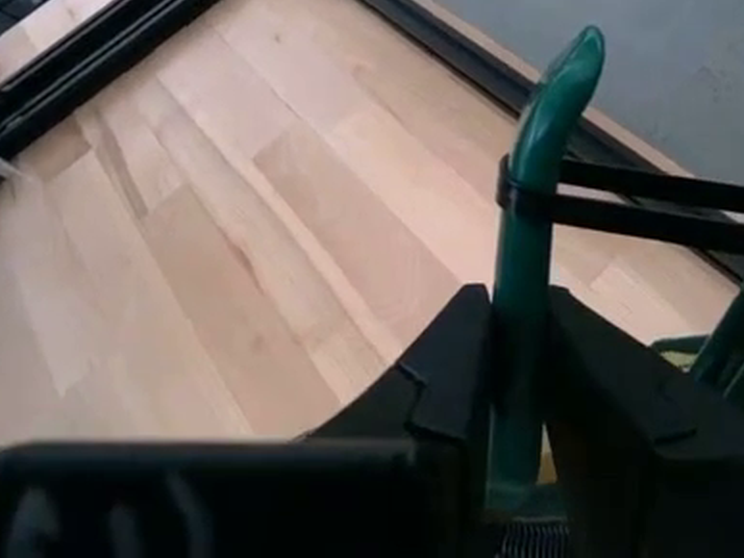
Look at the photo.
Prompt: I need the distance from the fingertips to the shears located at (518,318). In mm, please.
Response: 14 mm.

